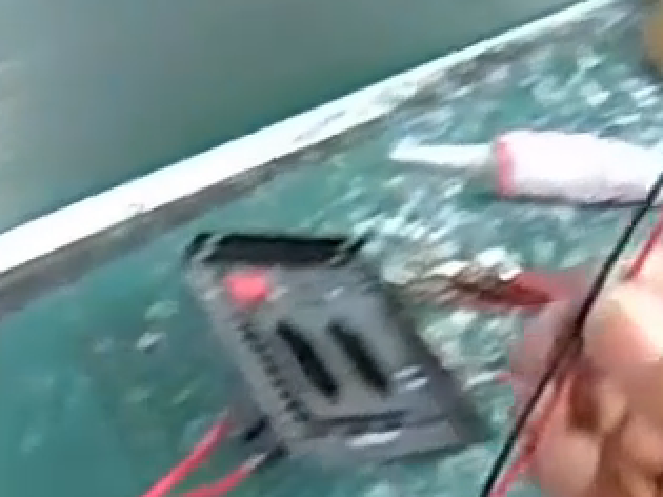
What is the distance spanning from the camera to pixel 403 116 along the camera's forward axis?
1.703ft

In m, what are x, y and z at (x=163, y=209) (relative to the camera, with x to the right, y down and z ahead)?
(-0.068, -0.016, 0.484)

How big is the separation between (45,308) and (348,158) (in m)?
0.14

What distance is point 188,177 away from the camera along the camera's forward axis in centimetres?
49.2

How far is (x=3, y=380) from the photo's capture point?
1.430 feet

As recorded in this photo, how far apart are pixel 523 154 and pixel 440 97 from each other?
0.06 m

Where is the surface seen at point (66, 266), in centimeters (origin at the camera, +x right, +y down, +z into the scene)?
(-10.1, 0.7, 45.6)

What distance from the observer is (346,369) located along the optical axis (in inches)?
15.94

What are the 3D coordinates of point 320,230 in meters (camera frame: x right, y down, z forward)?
(-0.004, -0.007, 0.477)

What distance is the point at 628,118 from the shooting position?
0.53 meters

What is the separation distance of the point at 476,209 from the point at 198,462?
0.16 meters

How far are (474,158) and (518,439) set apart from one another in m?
0.24

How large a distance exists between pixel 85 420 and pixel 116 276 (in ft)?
0.18

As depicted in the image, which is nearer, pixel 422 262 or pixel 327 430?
pixel 327 430

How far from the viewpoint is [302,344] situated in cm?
40.2

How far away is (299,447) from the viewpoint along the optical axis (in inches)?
14.54

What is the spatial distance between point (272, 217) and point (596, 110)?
15.5 cm

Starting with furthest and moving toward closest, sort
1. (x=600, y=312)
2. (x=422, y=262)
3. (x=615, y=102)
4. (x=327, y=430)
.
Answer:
(x=615, y=102)
(x=422, y=262)
(x=327, y=430)
(x=600, y=312)

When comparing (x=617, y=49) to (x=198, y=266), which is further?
(x=617, y=49)

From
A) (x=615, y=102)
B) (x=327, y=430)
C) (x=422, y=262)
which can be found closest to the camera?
(x=327, y=430)

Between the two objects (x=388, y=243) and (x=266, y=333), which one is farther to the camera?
(x=388, y=243)

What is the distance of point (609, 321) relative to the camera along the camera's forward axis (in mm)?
252

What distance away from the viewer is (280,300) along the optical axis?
16.36 inches
